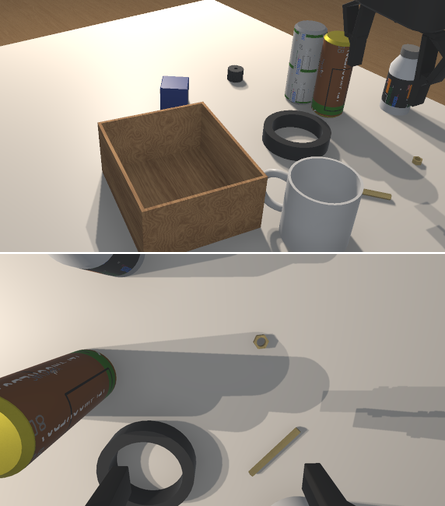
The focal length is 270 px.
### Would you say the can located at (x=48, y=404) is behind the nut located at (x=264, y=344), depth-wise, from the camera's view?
no

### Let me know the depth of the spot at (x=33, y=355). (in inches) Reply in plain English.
Looks like 10.4 in.

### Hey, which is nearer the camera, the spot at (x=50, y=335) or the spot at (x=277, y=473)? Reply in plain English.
That would be the spot at (x=50, y=335).

